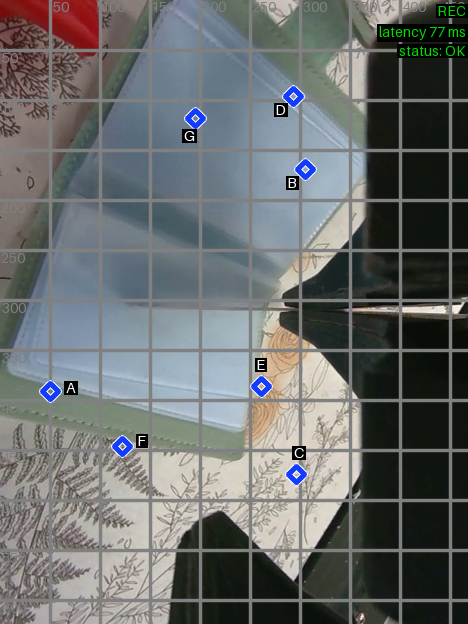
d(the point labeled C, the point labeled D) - 7.7 inches
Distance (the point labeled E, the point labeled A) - 4.1 inches
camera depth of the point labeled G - 5.5 inches
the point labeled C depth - 9.5 inches
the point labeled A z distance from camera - 5.7 inches
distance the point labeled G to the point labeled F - 5.2 inches
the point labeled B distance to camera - 6.4 inches
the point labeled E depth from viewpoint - 8.4 inches
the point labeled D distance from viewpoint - 5.8 inches
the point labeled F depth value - 7.1 inches
